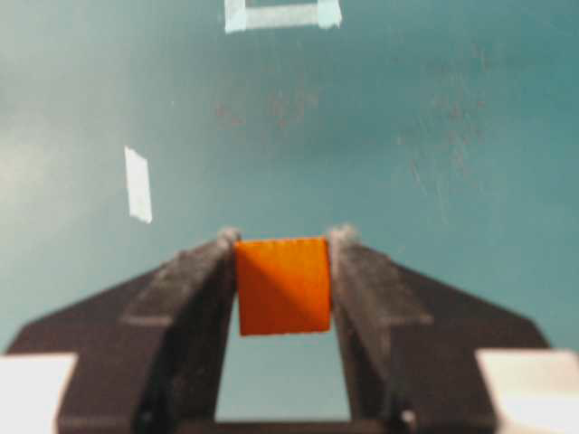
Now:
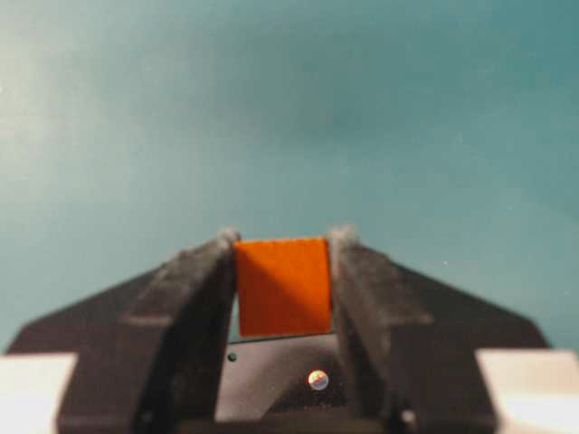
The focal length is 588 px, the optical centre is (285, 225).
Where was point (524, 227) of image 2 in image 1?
out of view
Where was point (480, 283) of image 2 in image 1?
out of view
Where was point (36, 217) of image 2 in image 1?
out of view
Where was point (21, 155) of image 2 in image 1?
out of view
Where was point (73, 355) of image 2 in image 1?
on the gripper
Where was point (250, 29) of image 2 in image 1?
hidden
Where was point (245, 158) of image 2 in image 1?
out of view
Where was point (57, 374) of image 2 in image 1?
on the gripper
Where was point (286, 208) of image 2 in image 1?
out of view
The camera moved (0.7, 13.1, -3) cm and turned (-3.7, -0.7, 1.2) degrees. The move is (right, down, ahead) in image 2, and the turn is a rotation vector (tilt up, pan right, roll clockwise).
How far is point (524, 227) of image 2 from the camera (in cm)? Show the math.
Same point in image 1: out of view, so can't triangulate
Depth by eye: about 33.4 cm
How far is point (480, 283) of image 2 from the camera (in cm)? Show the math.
Same point in image 1: out of view, so can't triangulate
Depth by eye: about 33.3 cm
